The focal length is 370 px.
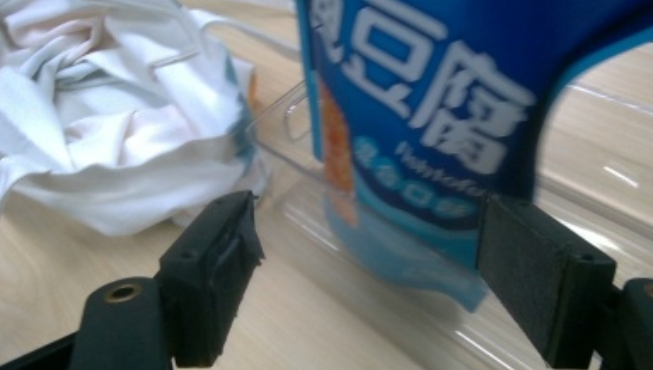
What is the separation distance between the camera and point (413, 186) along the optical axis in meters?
0.154

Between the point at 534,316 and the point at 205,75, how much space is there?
0.280 metres

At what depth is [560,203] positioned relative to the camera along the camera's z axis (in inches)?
10.48

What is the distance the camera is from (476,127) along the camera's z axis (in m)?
0.119

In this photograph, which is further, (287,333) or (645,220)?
(645,220)

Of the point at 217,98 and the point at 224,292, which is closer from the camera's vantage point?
the point at 224,292

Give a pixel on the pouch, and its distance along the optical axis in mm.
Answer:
[432,113], 131 mm

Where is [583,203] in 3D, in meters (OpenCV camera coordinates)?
(0.188, 0.014, 0.265)

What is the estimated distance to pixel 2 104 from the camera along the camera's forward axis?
0.290 m

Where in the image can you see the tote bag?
[99, 113]

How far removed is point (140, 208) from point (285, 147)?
0.405 ft

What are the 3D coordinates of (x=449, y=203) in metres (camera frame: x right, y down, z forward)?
(0.049, 0.007, 0.146)

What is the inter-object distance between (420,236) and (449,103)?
6.9cm

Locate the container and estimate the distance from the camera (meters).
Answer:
(398, 324), 0.222 meters

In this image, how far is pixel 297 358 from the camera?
21.4cm

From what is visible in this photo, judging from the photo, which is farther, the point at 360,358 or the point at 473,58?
the point at 360,358

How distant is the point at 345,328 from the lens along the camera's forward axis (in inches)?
8.76

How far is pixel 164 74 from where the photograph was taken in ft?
0.990

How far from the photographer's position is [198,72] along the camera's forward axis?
297 mm

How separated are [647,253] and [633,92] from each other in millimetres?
172
